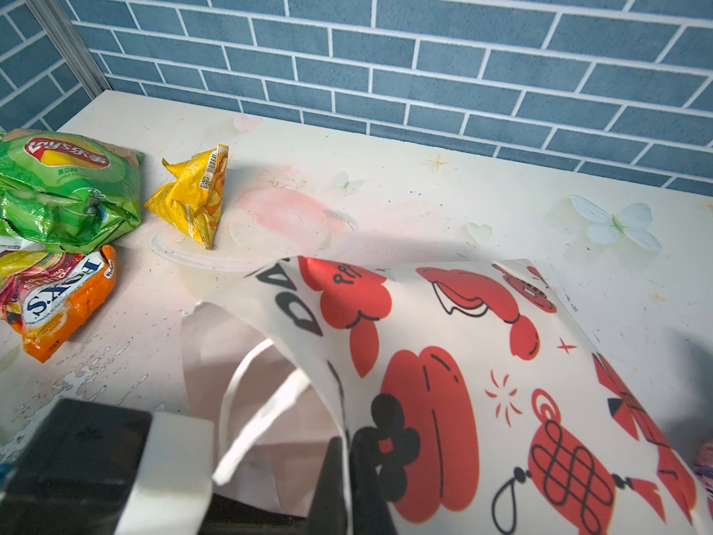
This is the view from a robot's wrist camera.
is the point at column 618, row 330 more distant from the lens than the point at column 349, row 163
Nope.
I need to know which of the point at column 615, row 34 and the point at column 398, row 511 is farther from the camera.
point at column 615, row 34
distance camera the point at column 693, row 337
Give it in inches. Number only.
13.3
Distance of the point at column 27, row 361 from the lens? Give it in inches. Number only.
11.8
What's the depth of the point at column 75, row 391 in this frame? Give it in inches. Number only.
11.3
